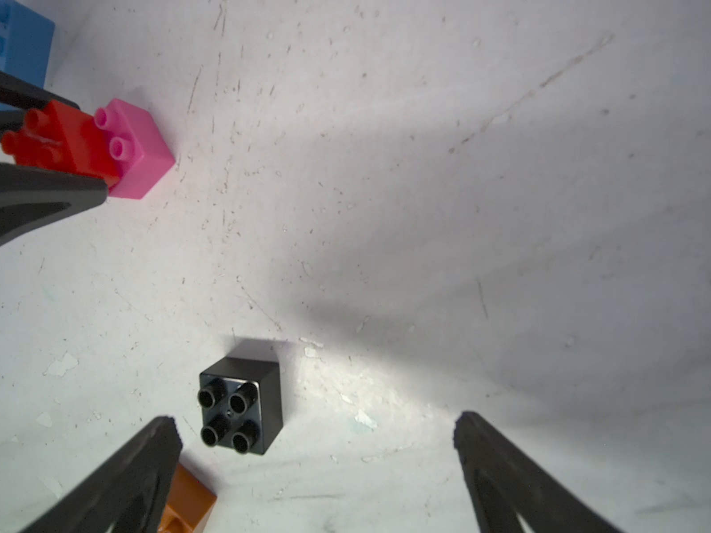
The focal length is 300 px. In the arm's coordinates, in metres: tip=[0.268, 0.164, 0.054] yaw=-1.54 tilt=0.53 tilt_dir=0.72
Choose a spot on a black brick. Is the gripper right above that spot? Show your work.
Black brick: at (244, 401)
Where the gripper would land: (346, 376)
Error right in the picture ~ -0.036 m
Error up in the picture ~ -0.005 m
Picture right, in the arm's axes = (cos(yaw), sin(yaw)) = (cos(-1.54), sin(-1.54)) = (0.031, -1.000)
Picture up, in the arm's axes = (-sin(yaw), cos(yaw)) = (1.000, 0.031)
Move = error right * picture right + error up * picture up = -0.036 * (0.031, -1.000) + (-0.005) * (1.000, 0.031) = (-0.006, 0.036) m
New position = tip + move = (0.268, 0.164) + (-0.006, 0.036) = (0.262, 0.200) m
Length of the move = sqrt((-0.006)**2 + 0.036**2) = 0.036 m
Lined up (within 0.02 m)? 0.036 >= 0.02, so no
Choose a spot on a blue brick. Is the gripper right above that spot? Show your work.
Blue brick: at (16, 41)
Where the gripper would land: (346, 376)
Error right in the picture ~ -0.180 m
Error up in the picture ~ 0.157 m
Picture right, in the arm's axes = (cos(yaw), sin(yaw)) = (cos(-1.54), sin(-1.54)) = (0.031, -1.000)
Picture up, in the arm's axes = (-sin(yaw), cos(yaw)) = (1.000, 0.031)
Move = error right * picture right + error up * picture up = -0.180 * (0.031, -1.000) + 0.157 * (1.000, 0.031) = (0.151, 0.185) m
New position = tip + move = (0.268, 0.164) + (0.151, 0.185) = (0.419, 0.349) m
Length of the move = sqrt(0.151**2 + 0.185**2) = 0.239 m
Lined up (within 0.02 m)? 0.239 >= 0.02, so no
